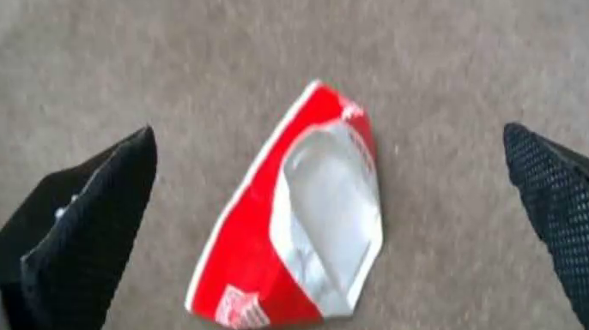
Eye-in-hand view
Operator: Determine whether the red-and-white carton @ (296, 238) is wider than 5 cm. Format: JSON
Robot: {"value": true}
